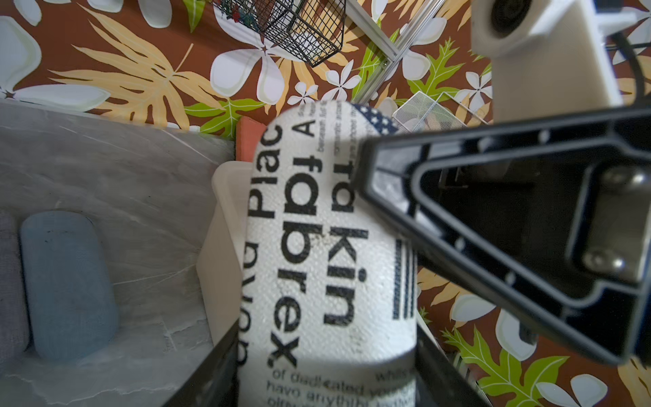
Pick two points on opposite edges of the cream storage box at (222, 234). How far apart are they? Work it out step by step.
True size ≈ 22.3 cm
Edges: (212, 342), (229, 161)
Size in pixels = √((229 − 212)² + (342 − 161)²) = 182 px
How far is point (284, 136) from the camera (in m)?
0.079
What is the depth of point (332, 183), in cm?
7.3
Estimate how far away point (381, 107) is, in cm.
74.8
